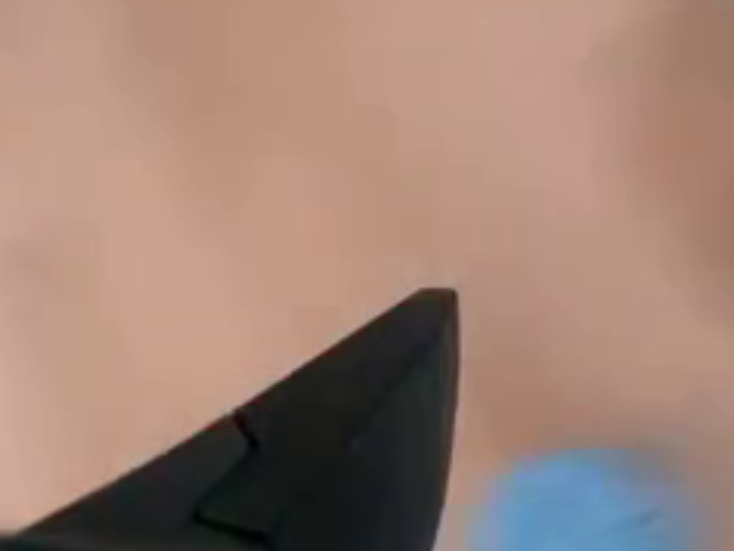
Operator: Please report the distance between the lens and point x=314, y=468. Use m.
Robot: It's 0.070 metres away.
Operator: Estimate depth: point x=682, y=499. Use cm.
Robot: Maybe 31.5 centimetres.
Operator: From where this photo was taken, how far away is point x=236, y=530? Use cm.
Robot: Roughly 6.4 centimetres.
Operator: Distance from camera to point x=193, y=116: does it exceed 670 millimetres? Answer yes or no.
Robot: no
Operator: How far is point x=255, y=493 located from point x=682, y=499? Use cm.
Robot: I get 27.5 centimetres.
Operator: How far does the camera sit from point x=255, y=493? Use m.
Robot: Looks like 0.068 metres.
